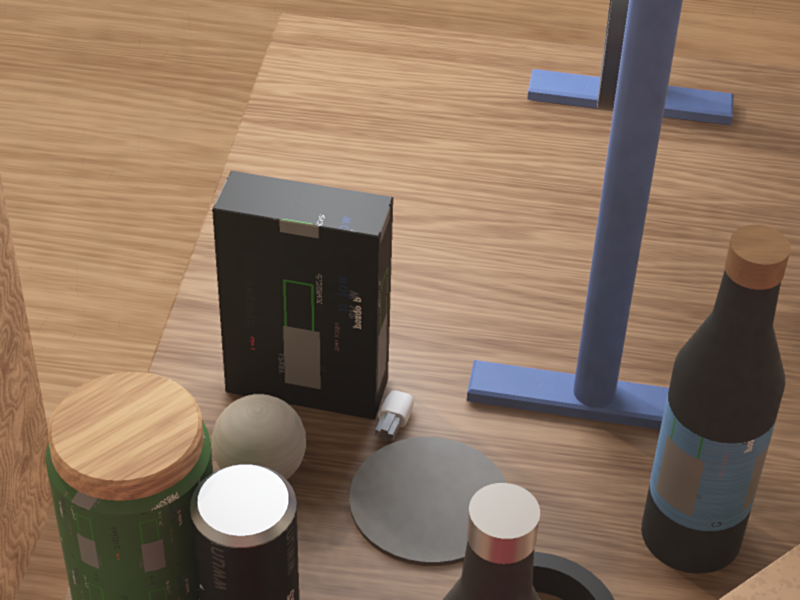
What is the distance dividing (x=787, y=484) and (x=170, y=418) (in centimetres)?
39.9

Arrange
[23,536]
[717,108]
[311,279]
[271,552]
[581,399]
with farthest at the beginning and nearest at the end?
[23,536] > [717,108] > [581,399] > [311,279] > [271,552]

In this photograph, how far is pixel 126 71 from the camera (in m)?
2.469

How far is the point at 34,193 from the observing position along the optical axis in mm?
2254

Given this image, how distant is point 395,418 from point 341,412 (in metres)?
0.037

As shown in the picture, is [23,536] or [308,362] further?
[23,536]

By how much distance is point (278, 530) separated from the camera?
0.793m

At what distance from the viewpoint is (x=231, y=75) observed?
2.468 metres

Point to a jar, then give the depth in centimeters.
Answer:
(128, 486), 79.3 centimeters

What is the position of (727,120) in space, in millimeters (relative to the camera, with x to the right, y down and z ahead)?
(255, -140, 1253)

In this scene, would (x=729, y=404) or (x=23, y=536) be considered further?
(x=23, y=536)

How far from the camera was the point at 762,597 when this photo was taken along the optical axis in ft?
2.667

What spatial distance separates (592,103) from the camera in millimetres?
1265

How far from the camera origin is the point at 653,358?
1.071 m

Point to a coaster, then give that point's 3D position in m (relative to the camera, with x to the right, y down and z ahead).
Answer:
[419,498], at (0.012, 0.120, 0.974)

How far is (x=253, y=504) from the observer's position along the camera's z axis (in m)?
0.801

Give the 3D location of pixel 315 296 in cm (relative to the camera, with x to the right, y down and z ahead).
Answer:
(-5.0, -0.2, 96.1)

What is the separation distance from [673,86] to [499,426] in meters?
0.385

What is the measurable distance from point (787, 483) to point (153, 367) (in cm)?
41.1
